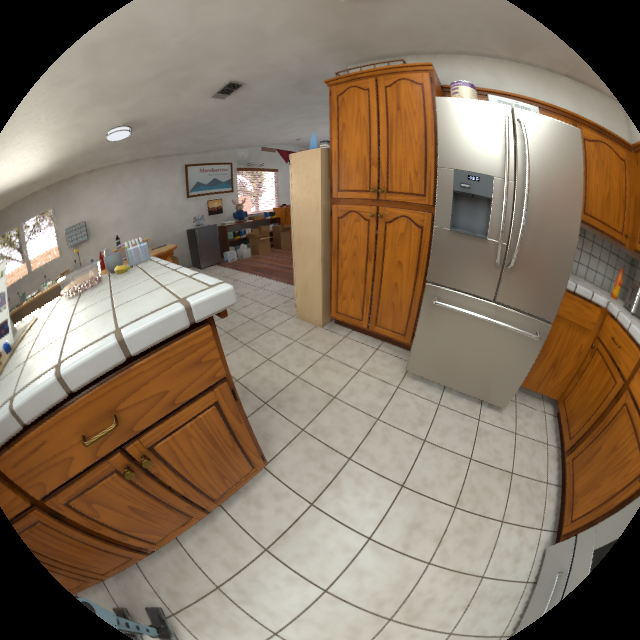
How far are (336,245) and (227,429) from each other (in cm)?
144.9

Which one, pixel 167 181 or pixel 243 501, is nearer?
pixel 243 501

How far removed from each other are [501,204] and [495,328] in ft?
2.10

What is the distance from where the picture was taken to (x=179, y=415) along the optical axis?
1.422 ft

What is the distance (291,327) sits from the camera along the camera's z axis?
81.24 inches

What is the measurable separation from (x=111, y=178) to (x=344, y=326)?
464.2 cm

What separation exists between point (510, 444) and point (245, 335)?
87.64 inches

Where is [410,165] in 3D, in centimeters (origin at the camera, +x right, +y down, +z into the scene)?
(54.9, -93.7, 105.1)

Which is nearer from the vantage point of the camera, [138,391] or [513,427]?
[138,391]

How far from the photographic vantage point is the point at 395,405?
49.55 inches

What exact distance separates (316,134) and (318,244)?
14.458 feet

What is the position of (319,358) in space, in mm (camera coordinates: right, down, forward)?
(-4, 292, 1677)

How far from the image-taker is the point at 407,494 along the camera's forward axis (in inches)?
30.07

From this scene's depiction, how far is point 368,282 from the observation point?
5.275 feet

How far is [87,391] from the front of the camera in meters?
0.24

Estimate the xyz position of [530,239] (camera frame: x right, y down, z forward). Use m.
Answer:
(0.983, -0.376, 0.661)

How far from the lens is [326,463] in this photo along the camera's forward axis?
95.1 centimetres

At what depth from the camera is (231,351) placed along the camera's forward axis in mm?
1742

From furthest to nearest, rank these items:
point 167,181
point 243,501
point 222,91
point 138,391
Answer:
point 167,181 > point 222,91 > point 243,501 > point 138,391

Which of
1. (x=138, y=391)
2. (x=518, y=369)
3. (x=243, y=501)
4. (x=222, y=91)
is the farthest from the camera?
(x=222, y=91)

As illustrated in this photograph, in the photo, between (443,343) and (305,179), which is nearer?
(443,343)

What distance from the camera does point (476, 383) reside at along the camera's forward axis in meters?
1.12

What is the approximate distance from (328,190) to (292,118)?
2479mm
